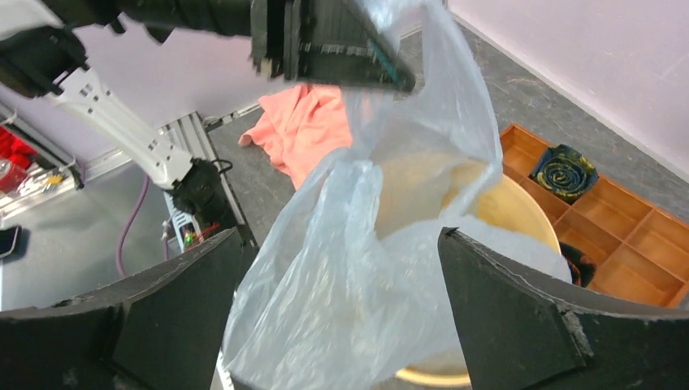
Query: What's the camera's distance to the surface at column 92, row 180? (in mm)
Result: 790 millimeters
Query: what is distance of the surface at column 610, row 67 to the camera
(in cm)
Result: 65.3 centimeters
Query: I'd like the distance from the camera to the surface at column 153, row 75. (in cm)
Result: 75.3 centimeters
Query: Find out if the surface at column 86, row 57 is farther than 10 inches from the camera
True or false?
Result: true
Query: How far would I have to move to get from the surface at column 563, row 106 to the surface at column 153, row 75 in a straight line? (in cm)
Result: 86.9 centimeters
